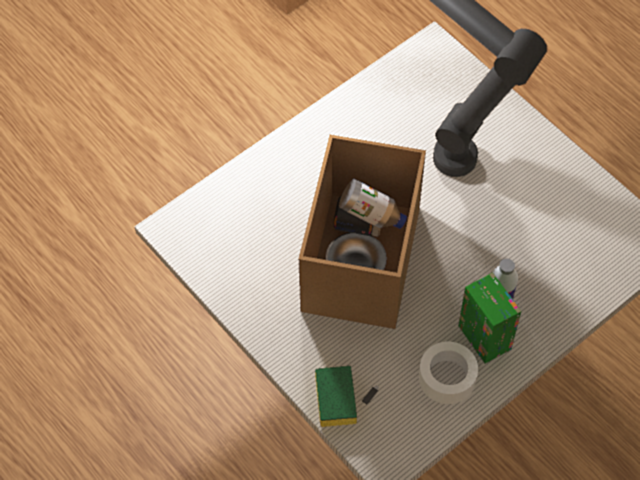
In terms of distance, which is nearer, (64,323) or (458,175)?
(458,175)

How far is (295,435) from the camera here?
10.980ft

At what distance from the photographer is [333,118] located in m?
3.032

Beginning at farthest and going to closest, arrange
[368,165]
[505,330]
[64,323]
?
[64,323] → [368,165] → [505,330]

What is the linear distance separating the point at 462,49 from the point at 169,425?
1.174m

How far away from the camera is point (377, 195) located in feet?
8.929

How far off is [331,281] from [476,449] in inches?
35.00

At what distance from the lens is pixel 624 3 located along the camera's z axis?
405.4 cm

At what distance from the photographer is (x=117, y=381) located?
342.5 centimetres

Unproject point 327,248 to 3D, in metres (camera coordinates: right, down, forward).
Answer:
(0.016, 0.018, 2.855)

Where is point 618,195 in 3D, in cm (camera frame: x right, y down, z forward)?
(64.8, -9.7, 292.3)

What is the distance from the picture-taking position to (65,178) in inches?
147.35

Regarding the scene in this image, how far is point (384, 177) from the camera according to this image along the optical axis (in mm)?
2823

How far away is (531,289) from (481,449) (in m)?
0.666

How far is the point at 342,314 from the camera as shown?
9.027 feet

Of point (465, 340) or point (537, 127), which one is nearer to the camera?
point (465, 340)

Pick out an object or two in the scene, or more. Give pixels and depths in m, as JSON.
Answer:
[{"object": "bottle", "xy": [371, 206], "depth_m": 2.710}]

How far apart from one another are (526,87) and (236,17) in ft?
2.917
